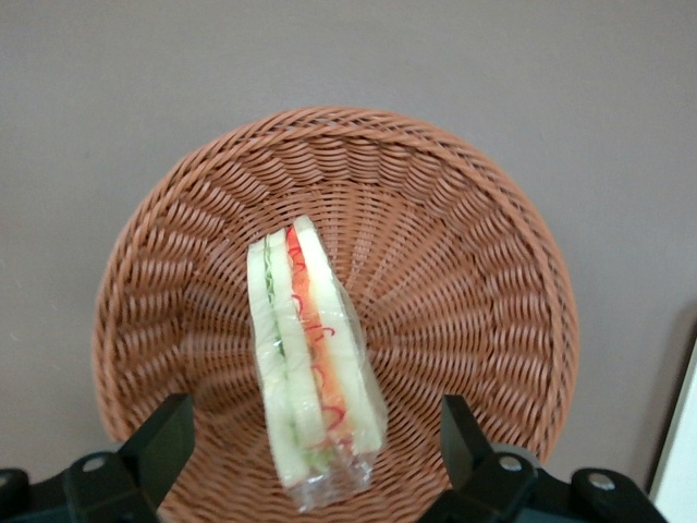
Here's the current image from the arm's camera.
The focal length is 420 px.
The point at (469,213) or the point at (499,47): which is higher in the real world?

point at (469,213)

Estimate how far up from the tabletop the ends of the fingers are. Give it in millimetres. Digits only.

144

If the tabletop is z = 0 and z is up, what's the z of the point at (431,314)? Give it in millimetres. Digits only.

17

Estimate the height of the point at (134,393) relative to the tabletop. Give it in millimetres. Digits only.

43

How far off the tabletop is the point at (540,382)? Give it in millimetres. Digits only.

49

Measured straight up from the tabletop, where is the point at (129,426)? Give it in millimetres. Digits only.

51

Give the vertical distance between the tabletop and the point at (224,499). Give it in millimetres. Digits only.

35

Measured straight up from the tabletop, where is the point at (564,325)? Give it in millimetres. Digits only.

56

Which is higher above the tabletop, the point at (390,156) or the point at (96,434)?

point at (390,156)

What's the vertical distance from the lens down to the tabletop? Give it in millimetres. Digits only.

304

